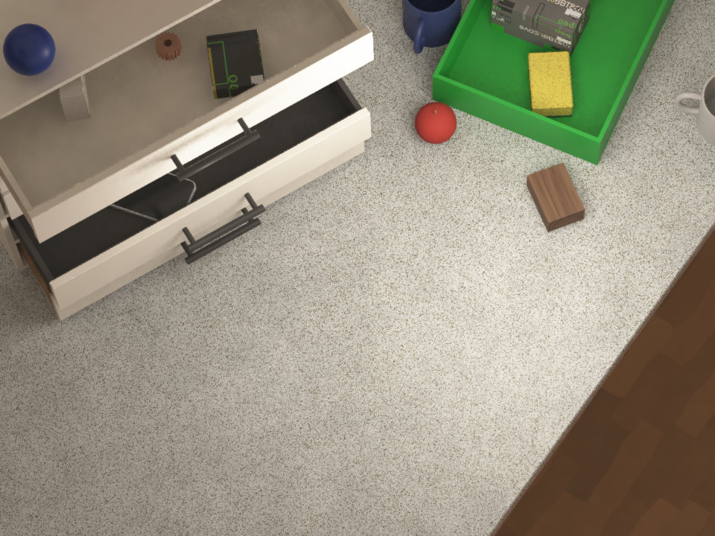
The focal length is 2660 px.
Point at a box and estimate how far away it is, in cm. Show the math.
Position in the image: (234, 62)
Opposite edges: (210, 67), (261, 60)
Span in pixels = √((261 - 210)² + (67 - 60)²) = 51 px
Actual span ≈ 6.7 cm
Depth = focal length × actual span / span in pixels = 2660 × 6.7 / 51 = 349.5 cm
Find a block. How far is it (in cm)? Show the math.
Position in the image: (555, 197)
Opposite edges: (543, 169), (568, 224)
Span in pixels = √((568 - 543)² + (224 - 169)²) = 60 px
Actual span ≈ 8.7 cm
Depth = focal length × actual span / span in pixels = 2660 × 8.7 / 60 = 385.7 cm
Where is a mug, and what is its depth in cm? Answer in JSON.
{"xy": [703, 110], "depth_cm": 378.0}
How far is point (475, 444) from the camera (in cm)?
366.7
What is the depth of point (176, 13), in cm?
343.0
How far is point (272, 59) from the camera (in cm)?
349.6
